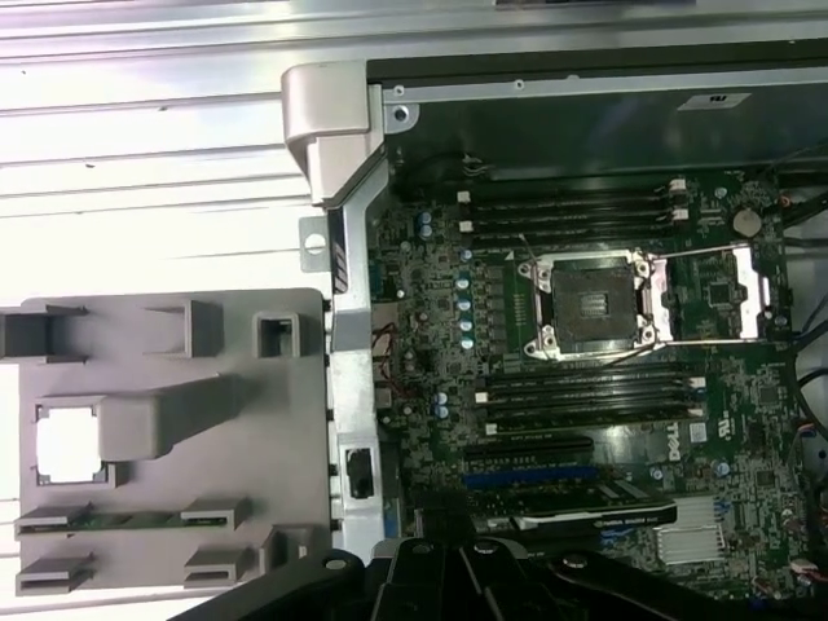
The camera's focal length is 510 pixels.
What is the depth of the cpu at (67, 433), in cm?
34.7
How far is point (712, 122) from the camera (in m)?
0.280
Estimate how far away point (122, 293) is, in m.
0.371
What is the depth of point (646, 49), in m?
0.214
